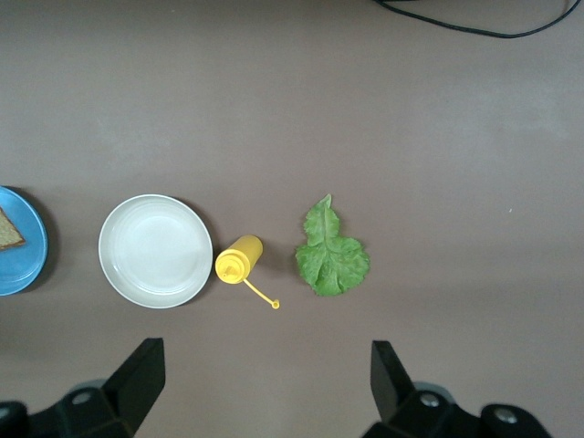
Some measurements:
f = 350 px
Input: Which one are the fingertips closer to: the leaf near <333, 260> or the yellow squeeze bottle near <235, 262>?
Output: The yellow squeeze bottle.
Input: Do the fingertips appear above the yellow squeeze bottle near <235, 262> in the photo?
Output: No.
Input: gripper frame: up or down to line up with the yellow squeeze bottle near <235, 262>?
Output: Down.
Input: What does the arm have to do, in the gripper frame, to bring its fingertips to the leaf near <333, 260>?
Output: Right: 3.2 inches, then down: 2.2 inches, then forward: 16.6 inches.
